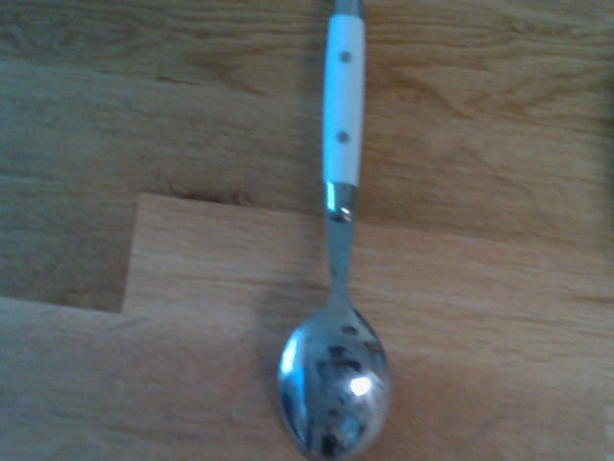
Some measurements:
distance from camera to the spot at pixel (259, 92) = 10.4in
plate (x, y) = Plate not found
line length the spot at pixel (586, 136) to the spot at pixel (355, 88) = 4.1in
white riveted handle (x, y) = (343, 106)
